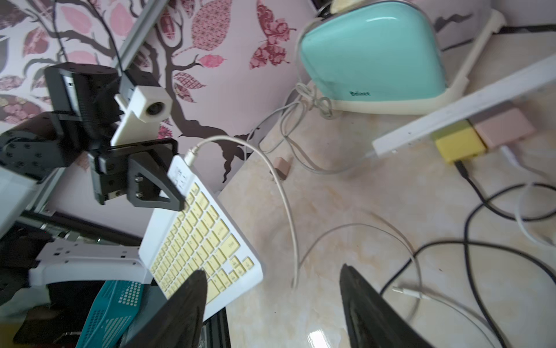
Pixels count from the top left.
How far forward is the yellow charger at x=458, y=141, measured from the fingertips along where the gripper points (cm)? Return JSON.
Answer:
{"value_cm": 18.7}
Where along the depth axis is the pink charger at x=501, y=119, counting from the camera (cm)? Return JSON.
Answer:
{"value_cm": 24.0}
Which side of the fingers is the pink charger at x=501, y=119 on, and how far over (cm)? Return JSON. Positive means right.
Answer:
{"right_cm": 28.2}
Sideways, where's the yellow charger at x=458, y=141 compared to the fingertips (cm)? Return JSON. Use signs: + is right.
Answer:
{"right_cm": 25.0}
